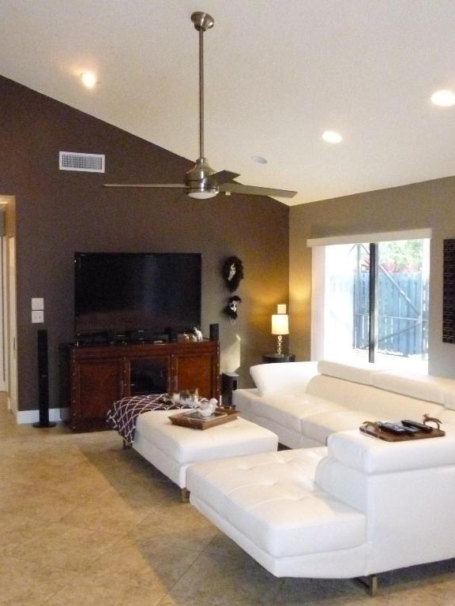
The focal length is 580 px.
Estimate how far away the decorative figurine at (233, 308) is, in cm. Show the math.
Edges: (234, 294), (230, 320)
True span ≈ 31.3 cm
Apparent span = √((234 − 230)² + (320 − 294)²) = 26 px
Depth = focal length × true span / apparent span = 580 × 31.3 / 26 = 698.2 cm
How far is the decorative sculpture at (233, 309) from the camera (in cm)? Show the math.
Edges: (234, 294), (230, 320)
True span ≈ 31.3 cm
Apparent span = √((234 − 230)² + (320 − 294)²) = 26 px
Depth = focal length × true span / apparent span = 580 × 31.3 / 26 = 698.2 cm
